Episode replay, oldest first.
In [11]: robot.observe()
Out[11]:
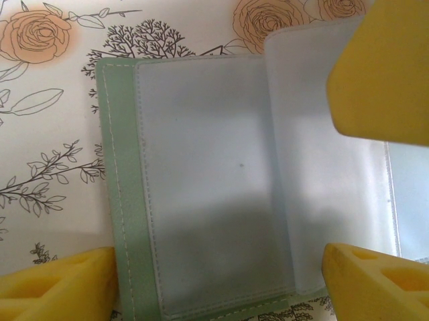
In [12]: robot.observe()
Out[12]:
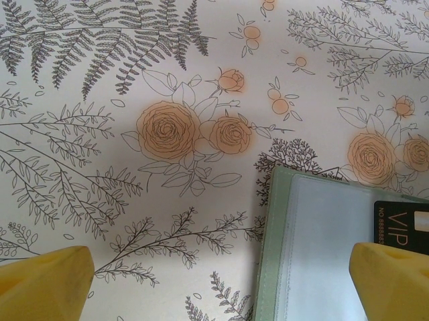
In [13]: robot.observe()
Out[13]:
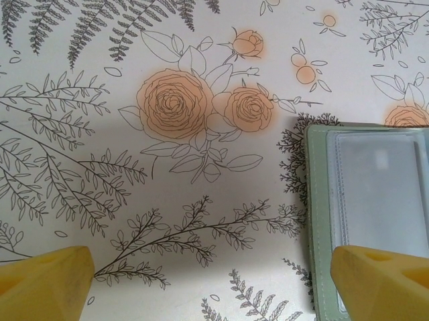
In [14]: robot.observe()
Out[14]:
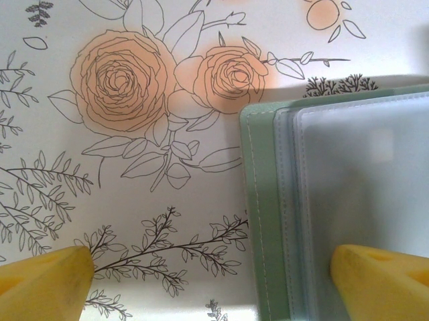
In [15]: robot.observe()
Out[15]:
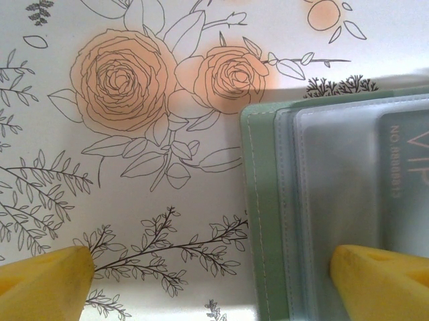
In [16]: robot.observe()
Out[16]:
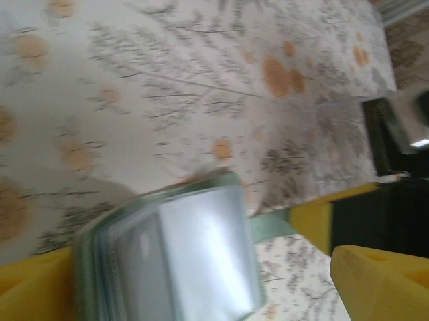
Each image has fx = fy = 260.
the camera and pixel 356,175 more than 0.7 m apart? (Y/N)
N
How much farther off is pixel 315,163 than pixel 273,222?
0.082 m
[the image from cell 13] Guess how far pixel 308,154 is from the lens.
0.138 m
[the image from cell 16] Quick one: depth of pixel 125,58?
0.164 m
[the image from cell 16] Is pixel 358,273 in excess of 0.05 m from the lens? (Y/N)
Y
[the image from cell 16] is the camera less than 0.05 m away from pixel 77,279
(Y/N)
N
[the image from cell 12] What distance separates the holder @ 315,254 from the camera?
0.166 m
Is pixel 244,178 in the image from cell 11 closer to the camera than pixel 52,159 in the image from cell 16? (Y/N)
Y
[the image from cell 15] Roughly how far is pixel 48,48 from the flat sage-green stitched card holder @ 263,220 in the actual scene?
0.103 m
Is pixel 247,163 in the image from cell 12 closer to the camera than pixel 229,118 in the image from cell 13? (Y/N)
N
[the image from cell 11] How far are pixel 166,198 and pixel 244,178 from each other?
0.030 m
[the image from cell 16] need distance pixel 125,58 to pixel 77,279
0.132 m
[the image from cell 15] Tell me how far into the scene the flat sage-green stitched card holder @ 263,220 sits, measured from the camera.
0.092 m
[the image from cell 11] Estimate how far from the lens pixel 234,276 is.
0.095 m
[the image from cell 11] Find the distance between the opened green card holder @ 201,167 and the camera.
0.099 m
